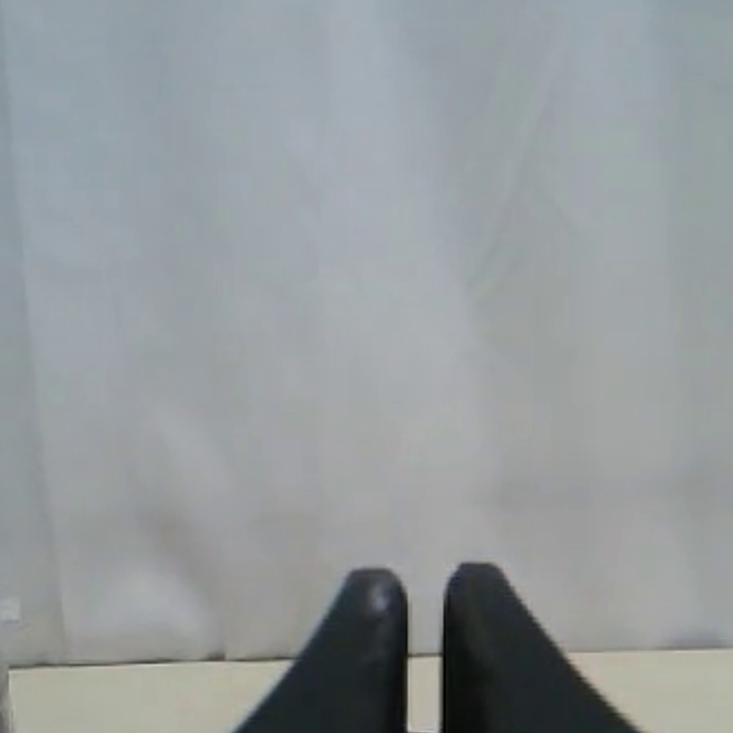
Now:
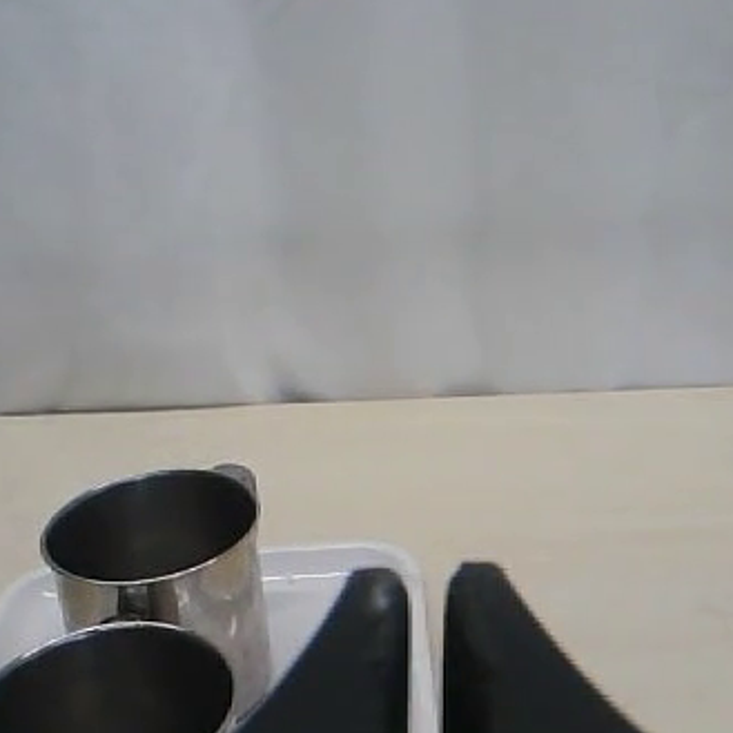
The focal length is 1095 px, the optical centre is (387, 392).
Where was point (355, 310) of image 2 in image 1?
[573, 560]
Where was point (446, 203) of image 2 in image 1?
[662, 455]
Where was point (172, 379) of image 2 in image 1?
hidden
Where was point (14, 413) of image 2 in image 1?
[246, 659]
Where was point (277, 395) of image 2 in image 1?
hidden
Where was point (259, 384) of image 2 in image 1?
hidden
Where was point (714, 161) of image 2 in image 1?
out of view
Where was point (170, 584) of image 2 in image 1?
out of view
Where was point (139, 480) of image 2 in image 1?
out of view
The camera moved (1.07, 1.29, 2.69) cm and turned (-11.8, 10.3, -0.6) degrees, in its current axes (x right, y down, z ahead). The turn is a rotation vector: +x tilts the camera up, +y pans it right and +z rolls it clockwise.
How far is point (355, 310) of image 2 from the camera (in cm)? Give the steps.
Same point in image 1: (573, 560)
Lens distortion: small
Corrected for the turn = (573, 560) rotated by (11.8, -10.3, 0.6) degrees = (372, 333)
Disparity in y = 333 − 310 = 23 px
Pixels from centre = 333 − 392 = -59 px
Depth = (focal length × move down − pixels from centre × move ahead) / disparity = (1095 × 1.29 − (-59) × 2.69) / 23 = (1412.55 − (-158.71)) / 23 = 1571.26 / 23 = 68.3 cm
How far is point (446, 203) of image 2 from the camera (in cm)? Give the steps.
Same point in image 1: (662, 455)
Lens distortion: small
Corrected for the turn = (662, 455) rotated by (11.8, -10.3, 0.6) degrees = (461, 231)
Disparity in y = 231 − 203 = 28 px
Pixels from centre = 231 − 392 = -161 px
Depth = (focal length × move down − pixels from centre × move ahead) / disparity = (1095 × 1.29 − (-161) × 2.69) / 28 = (1412.55 − (-433.09)) / 28 = 1845.64 / 28 = 65.9 cm
